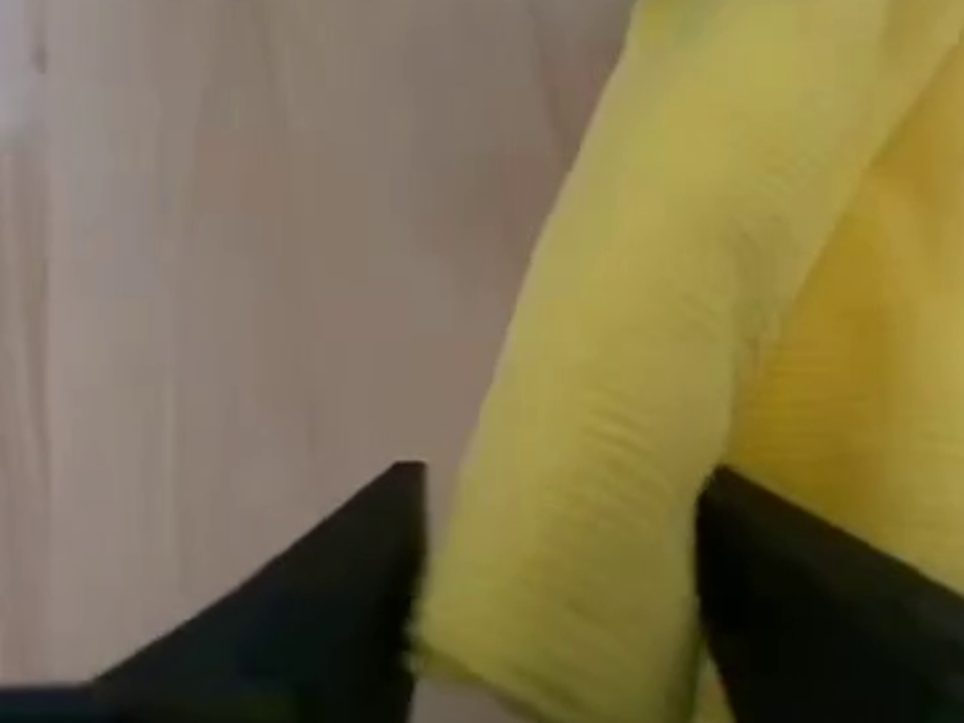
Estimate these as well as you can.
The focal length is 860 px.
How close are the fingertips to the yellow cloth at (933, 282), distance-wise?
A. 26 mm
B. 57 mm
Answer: B. 57 mm
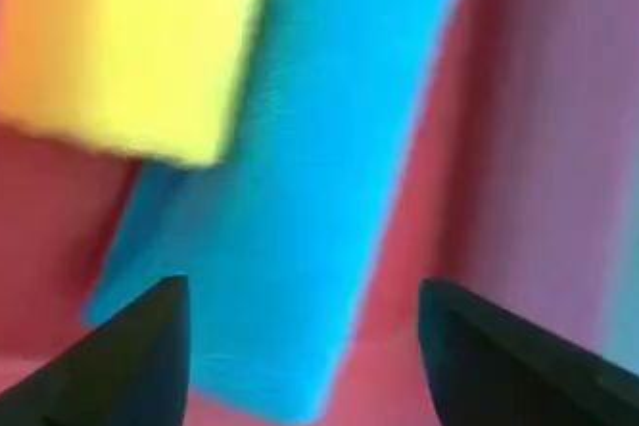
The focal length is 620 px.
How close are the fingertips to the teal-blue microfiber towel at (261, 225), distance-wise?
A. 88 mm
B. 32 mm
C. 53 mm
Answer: C. 53 mm
